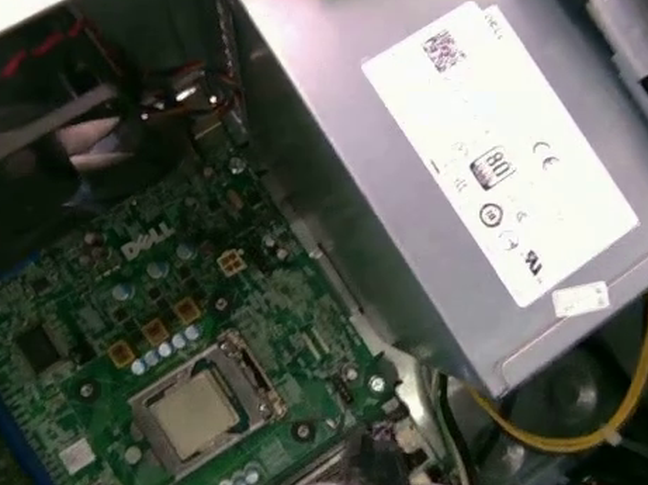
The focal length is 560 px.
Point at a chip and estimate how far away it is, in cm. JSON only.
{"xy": [37, 346], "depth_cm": 26.3}
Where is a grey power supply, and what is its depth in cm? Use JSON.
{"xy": [449, 128], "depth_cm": 15.1}
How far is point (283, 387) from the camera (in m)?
0.277
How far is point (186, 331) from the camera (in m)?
0.267
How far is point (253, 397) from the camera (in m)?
0.272
